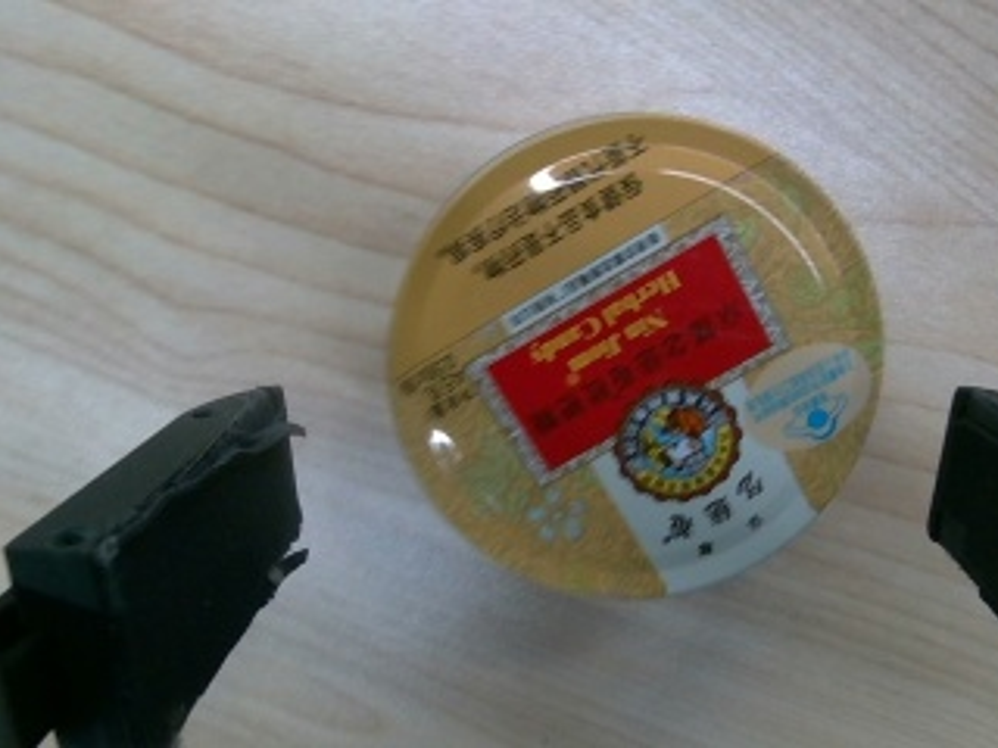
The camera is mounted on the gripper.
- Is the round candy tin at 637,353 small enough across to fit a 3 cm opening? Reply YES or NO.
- NO
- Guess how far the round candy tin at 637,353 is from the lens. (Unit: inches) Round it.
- The round candy tin at 637,353 sits about 4 in away.
